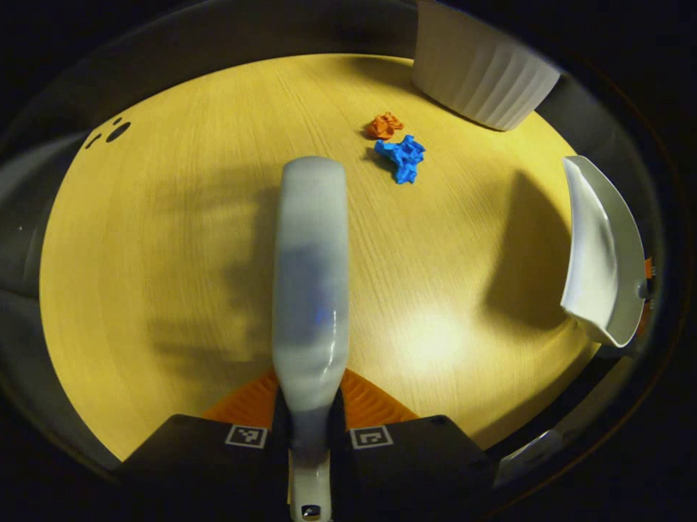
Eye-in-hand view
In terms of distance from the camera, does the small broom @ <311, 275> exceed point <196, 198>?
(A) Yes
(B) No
(B) No

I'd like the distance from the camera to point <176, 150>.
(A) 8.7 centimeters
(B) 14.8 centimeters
(B) 14.8 centimeters

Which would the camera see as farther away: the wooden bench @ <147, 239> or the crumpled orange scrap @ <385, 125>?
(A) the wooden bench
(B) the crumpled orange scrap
(B) the crumpled orange scrap

